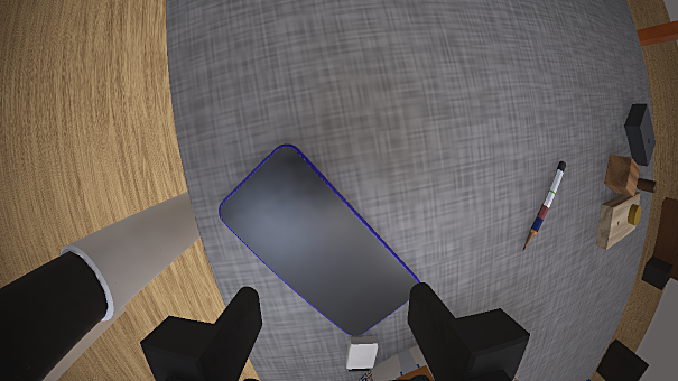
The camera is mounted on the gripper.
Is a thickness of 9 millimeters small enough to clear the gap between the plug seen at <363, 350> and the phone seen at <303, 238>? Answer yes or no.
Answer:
No.
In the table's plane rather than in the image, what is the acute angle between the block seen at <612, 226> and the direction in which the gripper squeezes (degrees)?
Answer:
7°.
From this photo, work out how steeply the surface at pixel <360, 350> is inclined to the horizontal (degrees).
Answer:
3°.
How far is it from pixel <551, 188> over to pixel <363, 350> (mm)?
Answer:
226 millimeters.
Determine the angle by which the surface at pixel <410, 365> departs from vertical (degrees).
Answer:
3°.
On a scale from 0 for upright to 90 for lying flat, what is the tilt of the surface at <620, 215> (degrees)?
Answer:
90°.
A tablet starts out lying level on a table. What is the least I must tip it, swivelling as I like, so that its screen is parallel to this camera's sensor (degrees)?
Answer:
12°.
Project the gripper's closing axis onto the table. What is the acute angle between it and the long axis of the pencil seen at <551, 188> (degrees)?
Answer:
60°.
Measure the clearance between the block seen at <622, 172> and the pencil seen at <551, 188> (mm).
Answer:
105 millimeters.
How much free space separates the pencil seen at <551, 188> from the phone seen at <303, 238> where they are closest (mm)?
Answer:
109 millimeters.
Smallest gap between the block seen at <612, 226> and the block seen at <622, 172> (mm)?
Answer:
10 millimeters.
